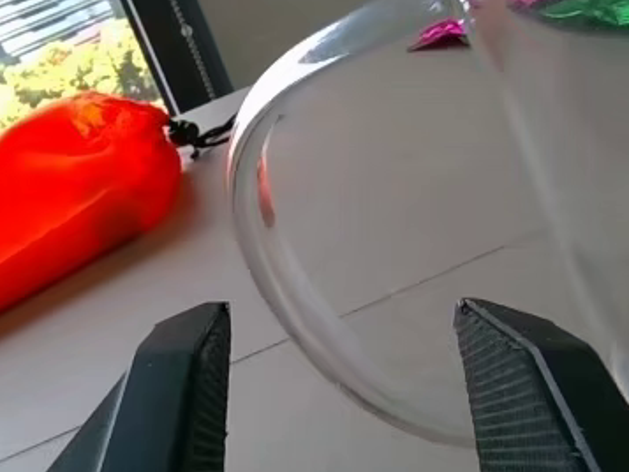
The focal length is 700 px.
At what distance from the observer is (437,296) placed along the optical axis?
195 millimetres

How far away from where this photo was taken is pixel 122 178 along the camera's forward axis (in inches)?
13.74

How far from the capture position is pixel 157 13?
2.297ft

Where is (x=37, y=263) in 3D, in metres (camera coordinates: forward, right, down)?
(0.329, -0.133, 0.013)

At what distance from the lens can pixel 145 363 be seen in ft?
0.249

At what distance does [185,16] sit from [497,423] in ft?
2.131

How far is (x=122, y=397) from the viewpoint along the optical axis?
0.071 meters

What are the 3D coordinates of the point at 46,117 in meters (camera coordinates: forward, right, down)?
(0.361, -0.140, -0.063)

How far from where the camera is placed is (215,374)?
0.082 metres

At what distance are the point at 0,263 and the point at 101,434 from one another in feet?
0.932

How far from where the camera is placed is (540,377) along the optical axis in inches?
2.90

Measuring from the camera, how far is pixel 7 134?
1.160ft

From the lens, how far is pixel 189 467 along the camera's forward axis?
0.210 feet

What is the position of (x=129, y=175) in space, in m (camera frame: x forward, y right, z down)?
(0.351, -0.093, -0.031)
